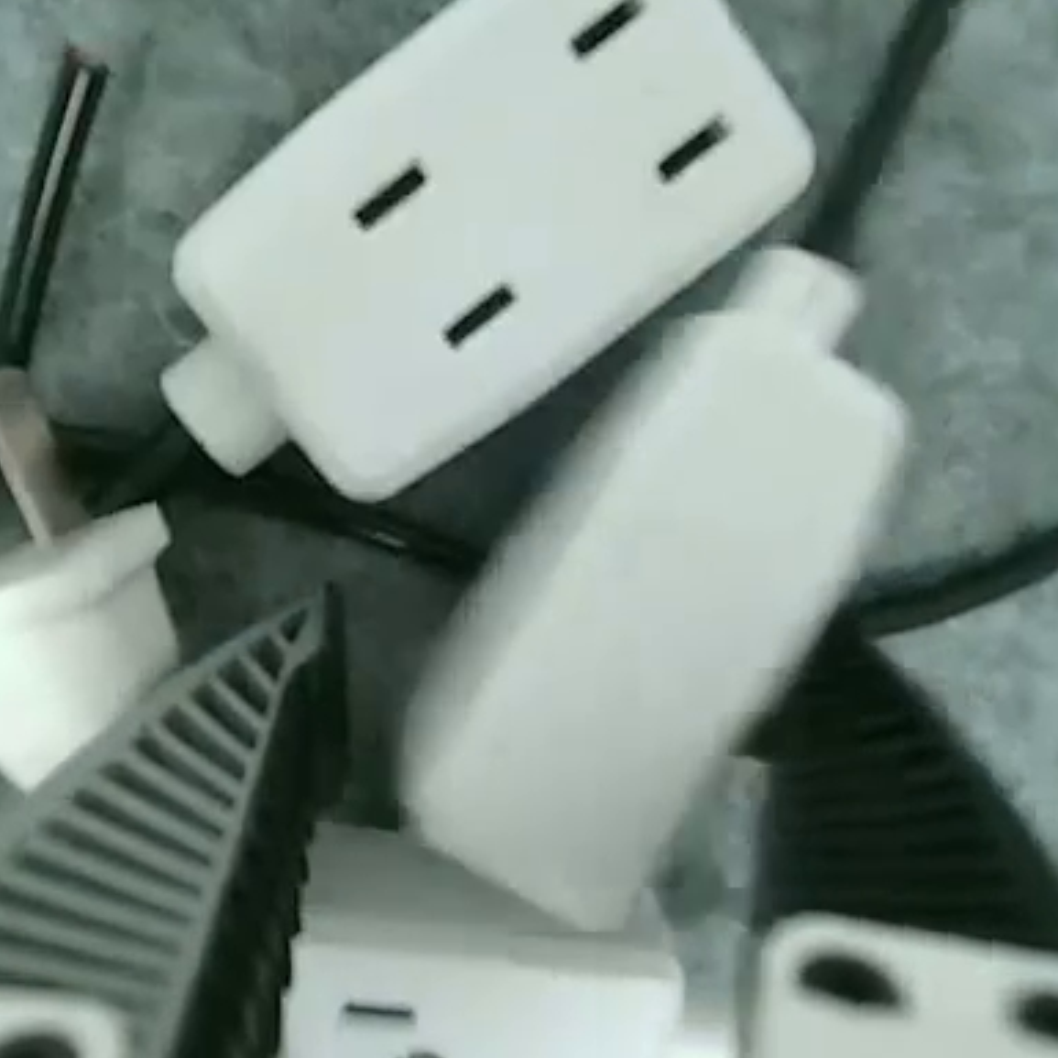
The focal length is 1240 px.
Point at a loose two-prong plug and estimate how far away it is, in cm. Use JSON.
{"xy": [28, 619], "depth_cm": 10.1}
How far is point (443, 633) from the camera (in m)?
0.127
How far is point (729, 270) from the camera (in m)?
0.124
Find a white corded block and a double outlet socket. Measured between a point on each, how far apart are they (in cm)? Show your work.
White corded block: at (663, 583), depth ≈ 10.1 cm
Double outlet socket: at (493, 199), depth ≈ 10.0 cm
Gap in the image plane ≈ 3.4 cm
Depth gap = 10.1 − 10.0 = 0.1 cm
Total distance = √(gap in the image plane² + depth gap²) = √(3.4² + 0.1²) = 3.4 cm
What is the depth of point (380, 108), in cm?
9.8
